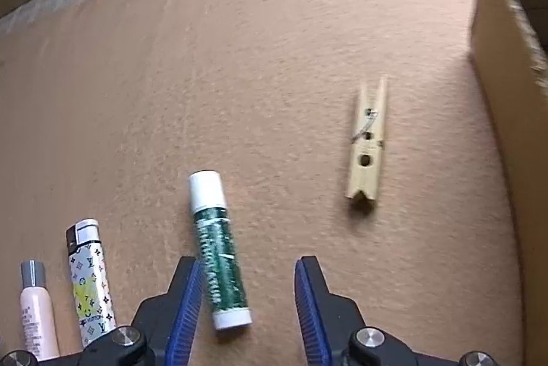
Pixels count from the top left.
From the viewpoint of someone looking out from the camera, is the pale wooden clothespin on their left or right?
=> Right
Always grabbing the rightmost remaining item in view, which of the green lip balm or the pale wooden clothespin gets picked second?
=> The green lip balm
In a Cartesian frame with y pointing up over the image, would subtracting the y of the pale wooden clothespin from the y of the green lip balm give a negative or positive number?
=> Negative
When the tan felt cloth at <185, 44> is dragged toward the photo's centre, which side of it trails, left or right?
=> Left
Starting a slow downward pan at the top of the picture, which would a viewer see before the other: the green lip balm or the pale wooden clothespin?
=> The pale wooden clothespin
